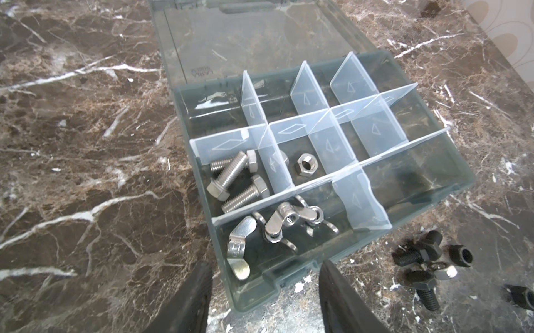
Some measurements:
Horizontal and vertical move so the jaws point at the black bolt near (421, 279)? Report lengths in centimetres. right: 16.8, down: 10.4
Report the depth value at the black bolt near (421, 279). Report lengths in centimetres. 20.0
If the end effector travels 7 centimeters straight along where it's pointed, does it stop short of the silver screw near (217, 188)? yep
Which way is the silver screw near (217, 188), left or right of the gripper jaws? left
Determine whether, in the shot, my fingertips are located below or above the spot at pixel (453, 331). above
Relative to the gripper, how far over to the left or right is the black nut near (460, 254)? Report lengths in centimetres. right: 23.5
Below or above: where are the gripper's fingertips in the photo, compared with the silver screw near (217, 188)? below
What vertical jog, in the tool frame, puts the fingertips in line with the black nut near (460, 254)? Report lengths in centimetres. down: 10.3
